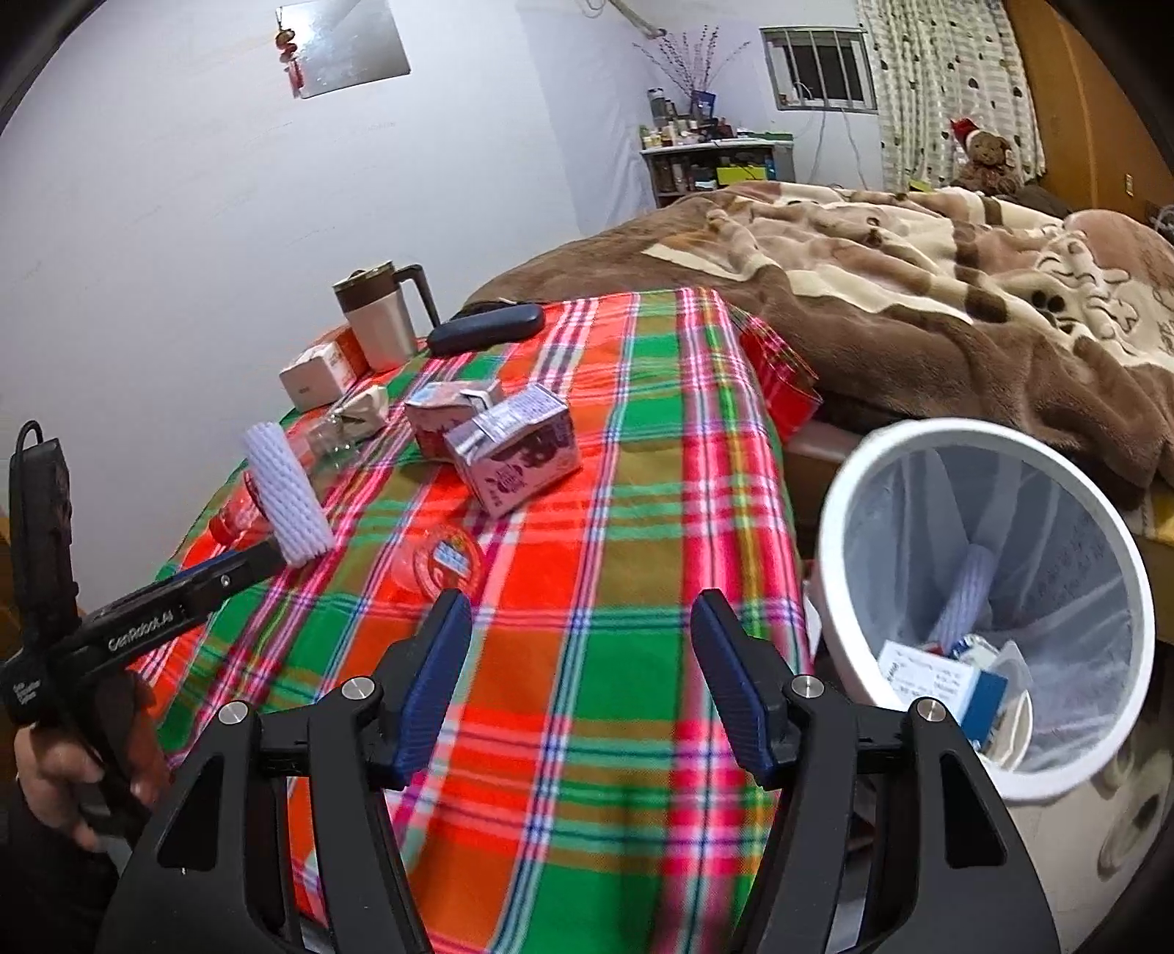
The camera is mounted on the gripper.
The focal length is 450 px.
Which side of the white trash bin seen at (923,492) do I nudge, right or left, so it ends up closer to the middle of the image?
right
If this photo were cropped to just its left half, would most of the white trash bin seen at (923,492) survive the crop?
no
